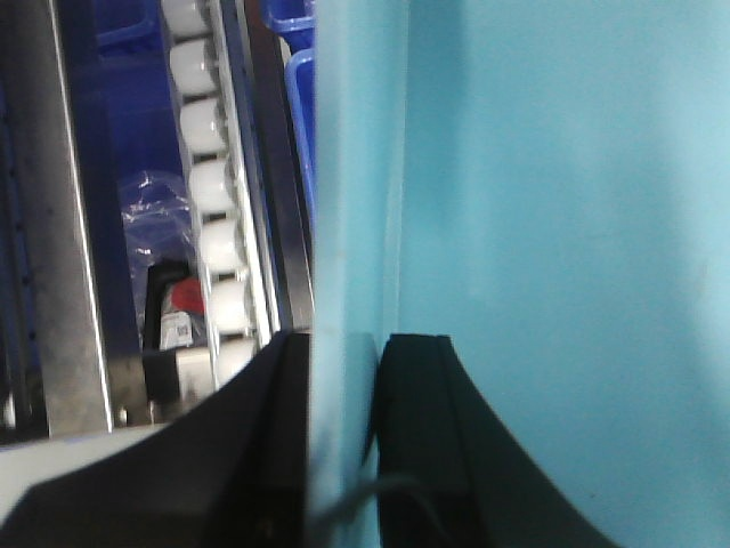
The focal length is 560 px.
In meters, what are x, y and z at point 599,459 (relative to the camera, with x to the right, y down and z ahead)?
(0.080, 0.068, 0.183)

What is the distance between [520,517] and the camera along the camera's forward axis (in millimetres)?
64

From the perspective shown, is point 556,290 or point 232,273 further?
point 232,273

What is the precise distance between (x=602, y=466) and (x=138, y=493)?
0.543ft

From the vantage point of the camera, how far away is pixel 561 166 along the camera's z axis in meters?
0.193

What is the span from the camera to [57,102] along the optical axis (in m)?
0.310

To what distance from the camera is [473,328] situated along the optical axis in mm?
192

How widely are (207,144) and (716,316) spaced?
272 millimetres

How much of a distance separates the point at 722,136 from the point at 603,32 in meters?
0.052

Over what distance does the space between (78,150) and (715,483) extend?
322mm

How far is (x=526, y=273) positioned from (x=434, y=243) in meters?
0.033

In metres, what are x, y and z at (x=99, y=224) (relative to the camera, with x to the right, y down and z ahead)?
(-0.137, -0.013, 0.310)

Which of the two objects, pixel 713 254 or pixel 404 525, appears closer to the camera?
pixel 404 525

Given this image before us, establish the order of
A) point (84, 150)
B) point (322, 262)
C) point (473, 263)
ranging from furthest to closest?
point (84, 150)
point (473, 263)
point (322, 262)

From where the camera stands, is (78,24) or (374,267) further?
(78,24)

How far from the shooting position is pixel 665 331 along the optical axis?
0.607 feet

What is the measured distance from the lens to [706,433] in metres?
0.181

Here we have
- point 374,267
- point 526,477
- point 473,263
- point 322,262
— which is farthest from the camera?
point 473,263

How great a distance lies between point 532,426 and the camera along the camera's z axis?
0.183 metres

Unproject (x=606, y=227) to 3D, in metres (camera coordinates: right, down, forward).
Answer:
(0.086, -0.007, 0.191)

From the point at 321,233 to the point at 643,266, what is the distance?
133 millimetres

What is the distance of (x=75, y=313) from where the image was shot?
0.965 feet

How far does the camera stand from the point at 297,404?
91 mm
